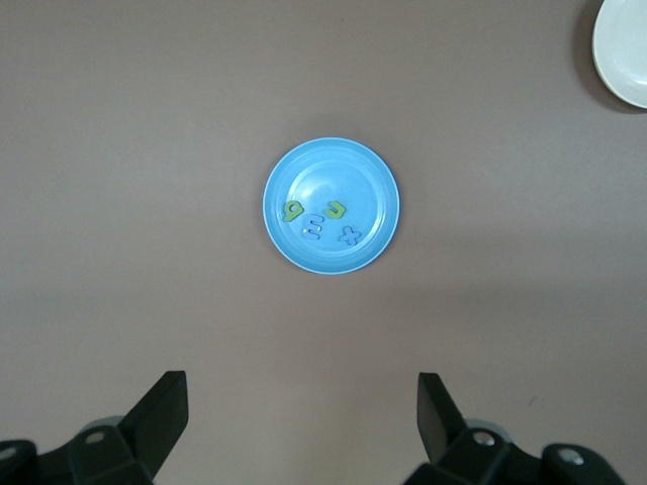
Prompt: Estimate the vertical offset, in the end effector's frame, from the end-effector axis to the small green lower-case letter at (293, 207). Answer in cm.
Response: 8.3cm up

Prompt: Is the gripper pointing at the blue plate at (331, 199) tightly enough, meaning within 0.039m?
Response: no

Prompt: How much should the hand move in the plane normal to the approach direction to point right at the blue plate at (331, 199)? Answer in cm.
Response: 1.6cm to the right, then 9.5cm up

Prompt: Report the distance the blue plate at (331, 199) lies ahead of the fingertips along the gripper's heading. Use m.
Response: 0.435m

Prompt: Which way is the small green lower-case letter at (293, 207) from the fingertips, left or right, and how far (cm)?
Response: 4.0cm to the left

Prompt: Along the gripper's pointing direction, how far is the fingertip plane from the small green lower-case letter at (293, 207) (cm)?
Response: 43.4cm

